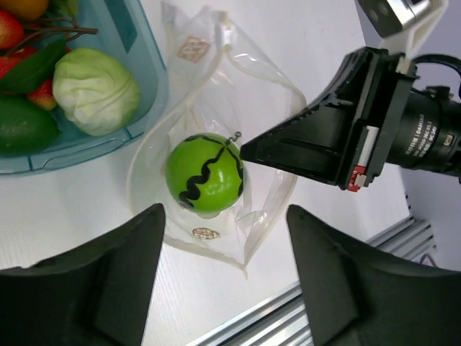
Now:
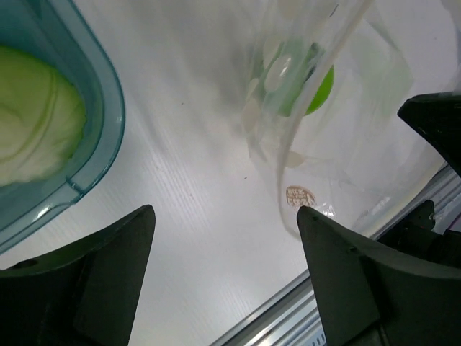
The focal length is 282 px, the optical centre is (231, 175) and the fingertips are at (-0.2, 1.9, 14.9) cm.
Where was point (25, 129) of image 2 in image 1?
[114, 88]
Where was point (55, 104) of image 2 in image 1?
[129, 85]
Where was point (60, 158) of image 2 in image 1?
[122, 118]
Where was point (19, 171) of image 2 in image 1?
[100, 112]
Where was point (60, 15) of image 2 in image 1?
[146, 43]
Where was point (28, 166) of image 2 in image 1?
[106, 111]
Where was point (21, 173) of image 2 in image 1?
[100, 114]
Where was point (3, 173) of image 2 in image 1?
[90, 111]
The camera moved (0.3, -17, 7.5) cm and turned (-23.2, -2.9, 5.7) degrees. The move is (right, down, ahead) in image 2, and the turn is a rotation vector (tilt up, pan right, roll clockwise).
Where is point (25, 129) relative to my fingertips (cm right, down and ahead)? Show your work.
In image 1: (114, 88)
Lens distortion: small
Corrected for the turn = (114, 88) rotated by (23.2, 2.9, -5.7) degrees = (89, -44)
Disparity in y = -44 - 129 = -173 px
Pixels from centre = -44 - 175 = -219 px
Depth = (focal length × move down - pixels from centre × move ahead) / disparity = (282 × (-17) - (-219) × 7.5) / (-173) = (-4794 - (-1642.5)) / (-173) = -3151.5 / (-173) = 18.2 cm
Right of the camera ≈ -13.5 cm
Down from the camera ≈ -3.0 cm
Offset = (right, down, depth) - fingertips = (-13.5, -3.0, 18.2) - (-0.2, 1.9, 14.9) = (-13.3, -4.9, 3.3) cm
Is that point where the fingertips would close? no
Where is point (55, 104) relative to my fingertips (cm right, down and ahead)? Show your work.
In image 1: (129, 85)
Lens distortion: small
Corrected for the turn = (129, 85) rotated by (23.2, 2.9, -5.7) degrees = (105, -51)
Disparity in y = -51 - 104 = -155 px
Pixels from centre = -51 - 175 = -226 px
Depth = (focal length × move down - pixels from centre × move ahead) / disparity = (282 × (-17) - (-226) × 7.5) / (-155) = (-4794 - (-1695)) / (-155) = -3099 / (-155) = 20.0 cm
Right of the camera ≈ -12.7 cm
Down from the camera ≈ -5.1 cm
Offset = (right, down, depth) - fingertips = (-12.7, -5.1, 20.0) - (-0.2, 1.9, 14.9) = (-12.5, -7.0, 5.1) cm
Is that point where the fingertips would close? no
